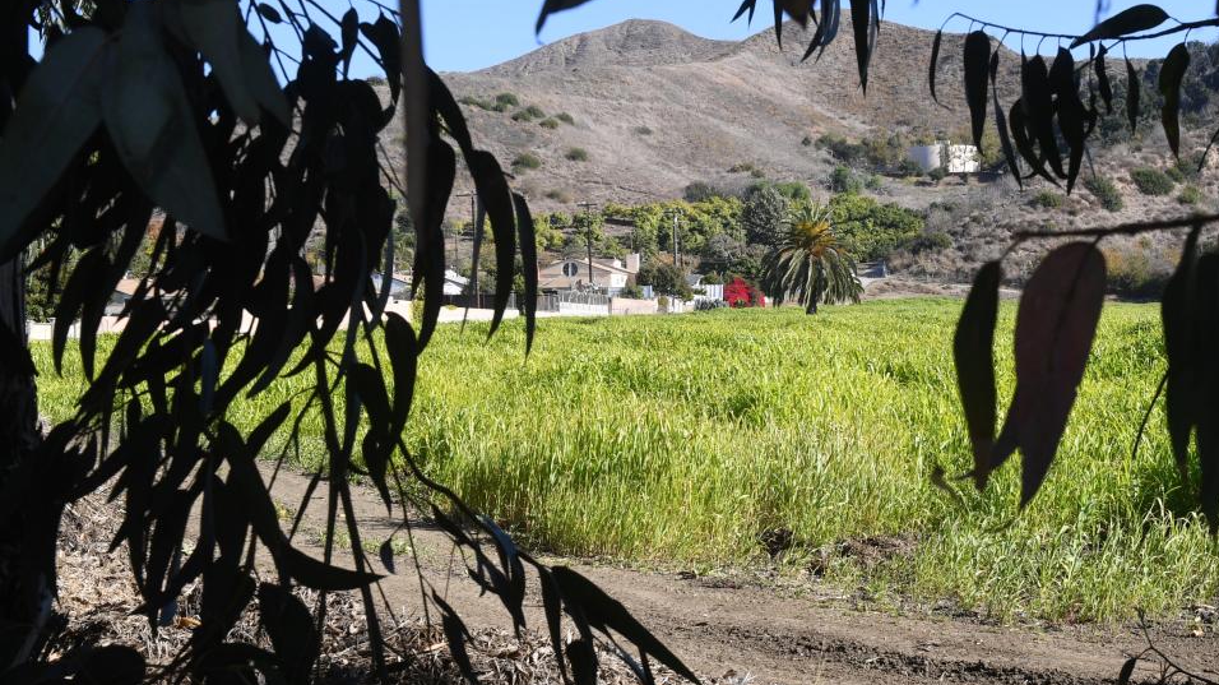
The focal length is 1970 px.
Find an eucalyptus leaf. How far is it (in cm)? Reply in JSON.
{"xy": [157, 123], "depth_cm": 113.4}
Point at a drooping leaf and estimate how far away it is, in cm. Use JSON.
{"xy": [1215, 392], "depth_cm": 112.2}
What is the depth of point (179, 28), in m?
1.221
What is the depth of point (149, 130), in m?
1.132
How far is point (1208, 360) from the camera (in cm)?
112.5
